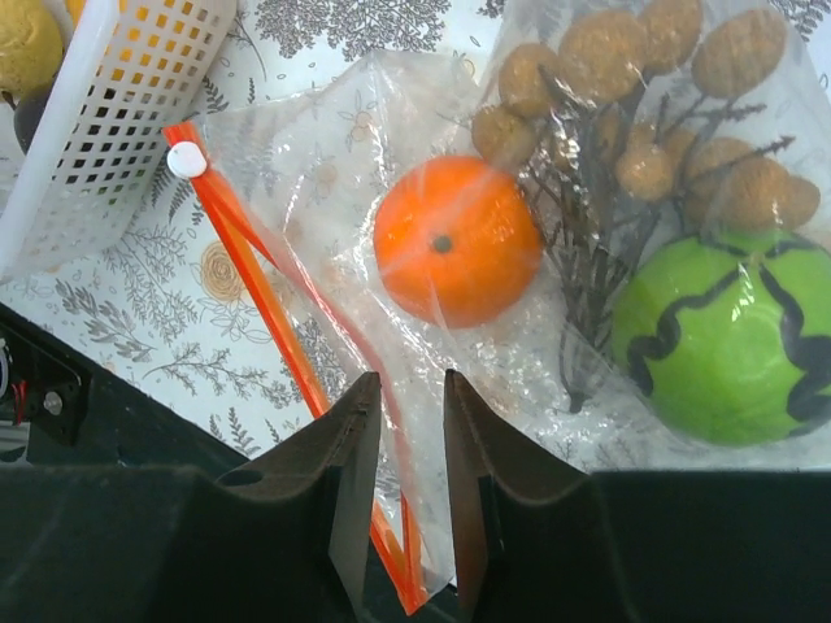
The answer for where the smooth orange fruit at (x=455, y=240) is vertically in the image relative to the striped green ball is up.
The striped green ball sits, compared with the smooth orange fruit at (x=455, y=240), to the right in the photo.
